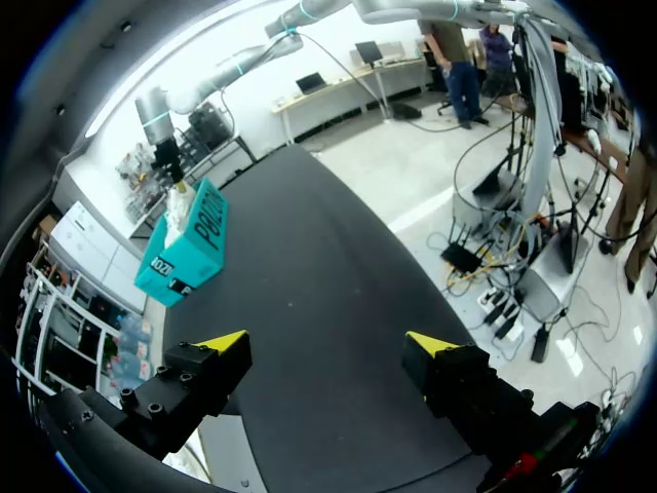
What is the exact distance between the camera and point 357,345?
0.991 ft

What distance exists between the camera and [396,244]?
1.254 feet

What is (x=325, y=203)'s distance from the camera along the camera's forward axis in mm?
538

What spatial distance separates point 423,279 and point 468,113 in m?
2.642

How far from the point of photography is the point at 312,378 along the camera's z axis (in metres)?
0.295

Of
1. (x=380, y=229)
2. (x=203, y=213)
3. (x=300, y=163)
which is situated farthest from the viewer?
(x=300, y=163)

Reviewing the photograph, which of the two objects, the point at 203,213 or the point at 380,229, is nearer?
the point at 380,229

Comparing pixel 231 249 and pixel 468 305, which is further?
pixel 468 305

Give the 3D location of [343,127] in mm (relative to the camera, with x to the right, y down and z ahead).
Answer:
(236, -1859, 2868)

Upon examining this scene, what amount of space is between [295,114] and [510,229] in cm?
306.8

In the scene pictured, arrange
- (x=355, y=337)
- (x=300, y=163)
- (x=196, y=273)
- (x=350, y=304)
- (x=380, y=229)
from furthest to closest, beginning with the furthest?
(x=300, y=163)
(x=196, y=273)
(x=380, y=229)
(x=350, y=304)
(x=355, y=337)

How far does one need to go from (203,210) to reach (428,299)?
650mm

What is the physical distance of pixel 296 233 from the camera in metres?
0.516

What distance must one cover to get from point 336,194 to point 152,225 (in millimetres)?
3903

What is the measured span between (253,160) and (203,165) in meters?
0.796

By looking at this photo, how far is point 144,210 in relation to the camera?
243.9cm

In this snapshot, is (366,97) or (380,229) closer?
(380,229)

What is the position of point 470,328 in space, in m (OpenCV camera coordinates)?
(0.623, 0.332, 0.754)

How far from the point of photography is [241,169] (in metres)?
3.017

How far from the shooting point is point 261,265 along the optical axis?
1.628ft

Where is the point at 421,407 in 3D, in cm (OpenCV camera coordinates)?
(12.3, 20.4, 21.1)

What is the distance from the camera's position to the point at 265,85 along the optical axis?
223.4 cm

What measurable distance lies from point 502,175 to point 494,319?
2.510ft
